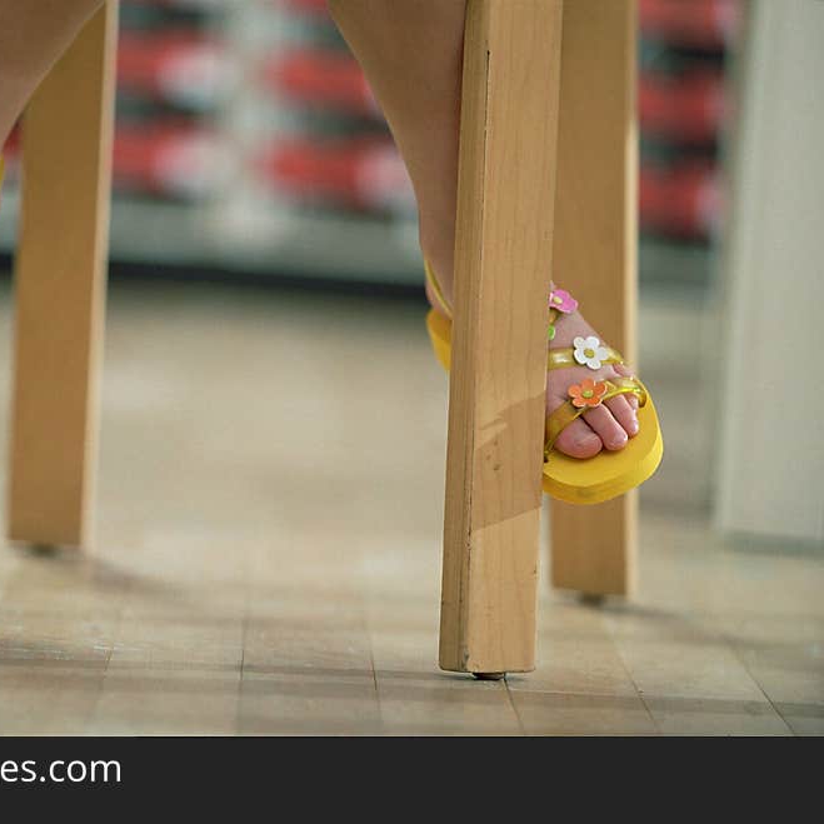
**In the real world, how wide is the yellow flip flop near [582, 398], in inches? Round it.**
3 inches

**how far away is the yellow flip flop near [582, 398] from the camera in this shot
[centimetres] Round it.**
139 centimetres

